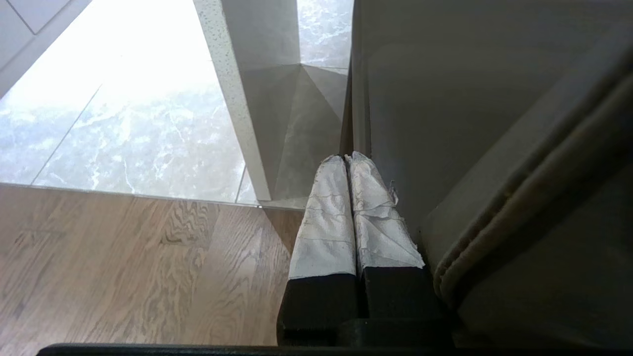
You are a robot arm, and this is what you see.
<question>i need the depth for the point at (266, 334)</question>
<answer>72.8 cm, roughly.</answer>
<question>Find out if the point at (331, 88) is farther than 200 cm from the camera
Reply YES or NO.</question>
<answer>NO</answer>
<question>Looking at this photo, is the point at (65, 17) or the point at (290, 62) farther from where the picture was taken?</question>
<answer>Probably the point at (65, 17).</answer>
<question>How far from the point at (98, 168) is the point at (65, 17)?</question>
<answer>Close to 87.1 cm.</answer>
<question>Relative to the point at (175, 289), how far back does the point at (98, 168) sit?</question>
<answer>Approximately 19.5 cm.</answer>
<question>Please report the distance between the lens and the point at (106, 132).</question>
<answer>It's roughly 105.4 cm from the lens.</answer>
